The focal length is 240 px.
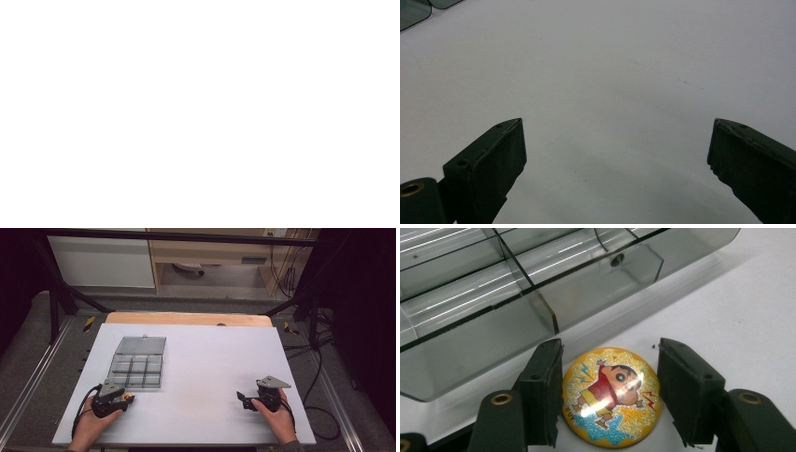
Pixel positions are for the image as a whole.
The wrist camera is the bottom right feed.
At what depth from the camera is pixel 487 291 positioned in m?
0.129

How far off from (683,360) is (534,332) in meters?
0.058

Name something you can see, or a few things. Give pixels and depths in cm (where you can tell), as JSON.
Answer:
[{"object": "clear compartment box", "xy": [491, 306]}, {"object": "round cartoon badge", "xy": [612, 397], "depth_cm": 8.7}]

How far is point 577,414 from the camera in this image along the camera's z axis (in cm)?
8.4

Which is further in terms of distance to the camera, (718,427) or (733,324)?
(733,324)

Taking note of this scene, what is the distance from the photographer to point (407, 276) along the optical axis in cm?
11.0

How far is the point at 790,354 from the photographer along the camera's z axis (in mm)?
121

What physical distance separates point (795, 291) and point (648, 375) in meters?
0.116

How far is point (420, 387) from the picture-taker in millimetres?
81

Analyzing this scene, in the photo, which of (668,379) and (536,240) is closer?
(668,379)

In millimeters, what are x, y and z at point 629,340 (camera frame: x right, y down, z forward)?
(16, 0, 121)

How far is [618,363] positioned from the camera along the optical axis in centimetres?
9.3

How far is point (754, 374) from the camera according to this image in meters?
0.115

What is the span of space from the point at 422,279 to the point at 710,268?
16.4 cm

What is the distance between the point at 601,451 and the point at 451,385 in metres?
0.065

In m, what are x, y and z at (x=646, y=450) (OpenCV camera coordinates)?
(0.019, 0.044, 0.094)

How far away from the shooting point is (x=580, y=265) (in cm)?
8.2

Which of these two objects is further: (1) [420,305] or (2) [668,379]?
(1) [420,305]
